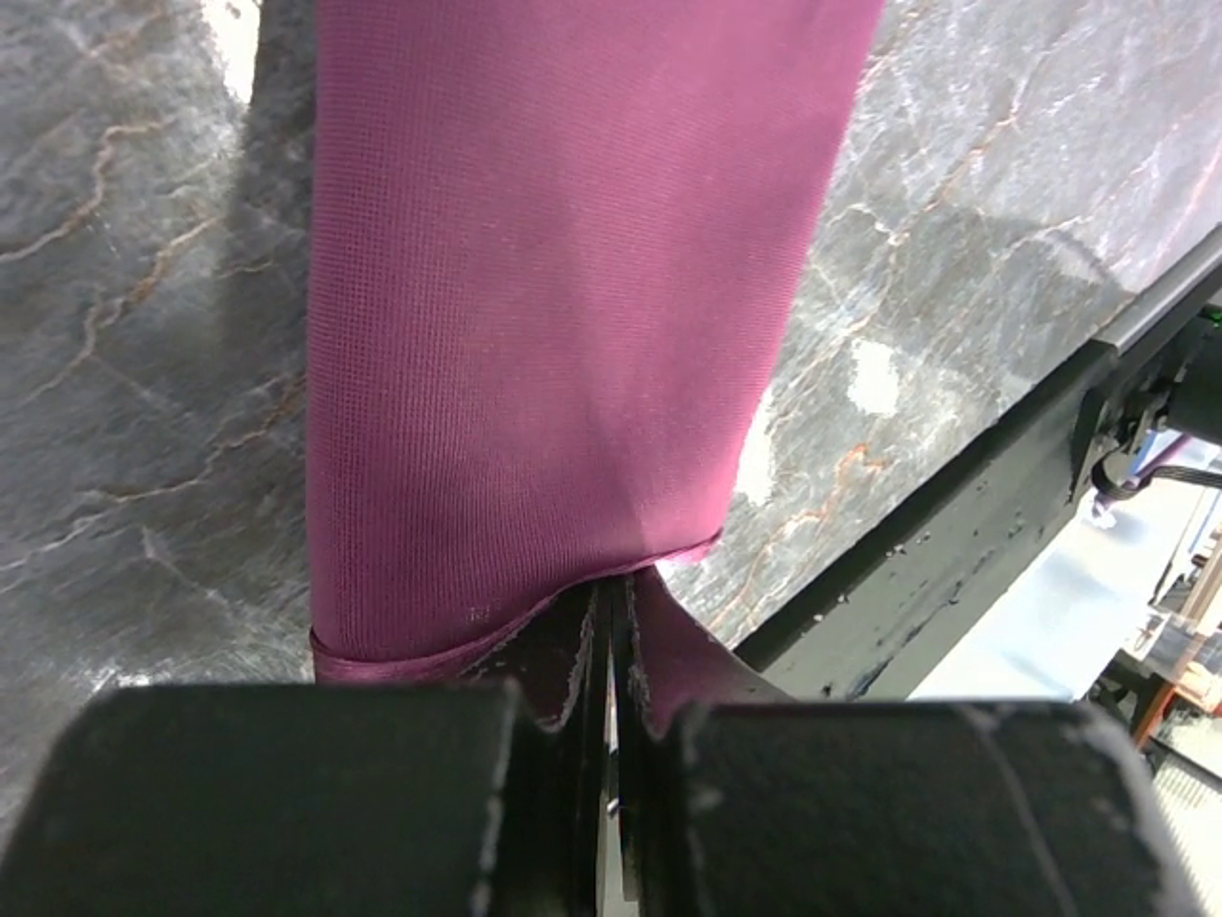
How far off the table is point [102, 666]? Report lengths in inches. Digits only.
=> 0.0
